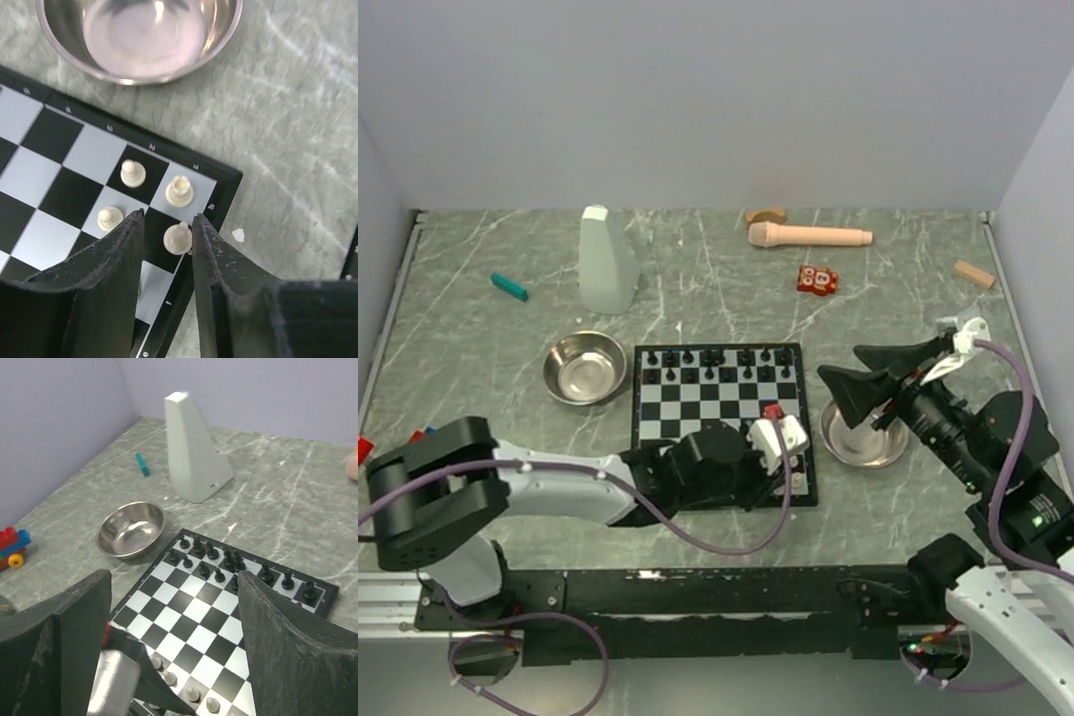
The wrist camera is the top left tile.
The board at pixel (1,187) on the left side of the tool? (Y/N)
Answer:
Y
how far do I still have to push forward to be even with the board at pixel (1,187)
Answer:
0.04 m
